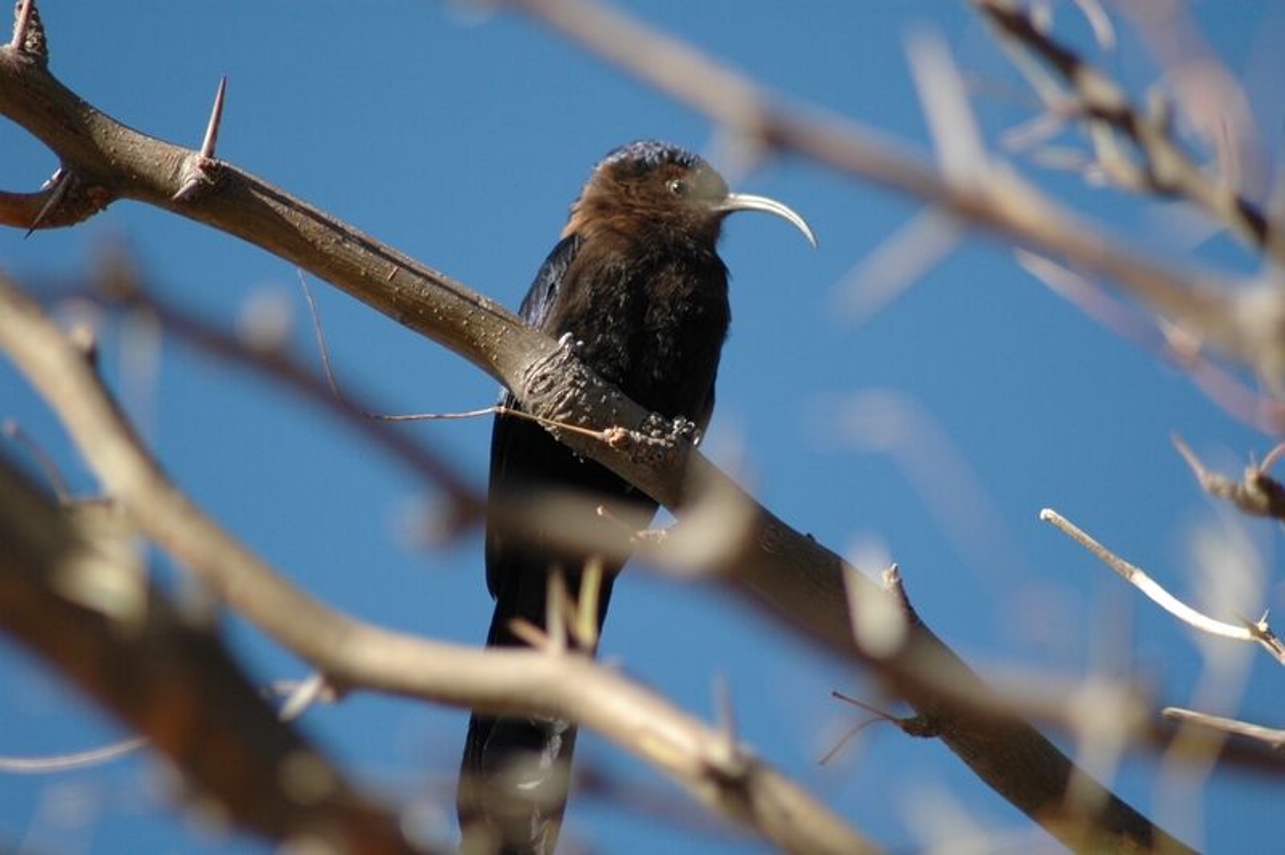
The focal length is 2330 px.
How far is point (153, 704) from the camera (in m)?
0.44
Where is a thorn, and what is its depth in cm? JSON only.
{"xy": [206, 151], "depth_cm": 70.0}
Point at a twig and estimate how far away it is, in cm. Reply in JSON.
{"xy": [463, 415], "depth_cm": 70.2}
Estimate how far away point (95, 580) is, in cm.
44.3
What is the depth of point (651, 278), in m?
0.99
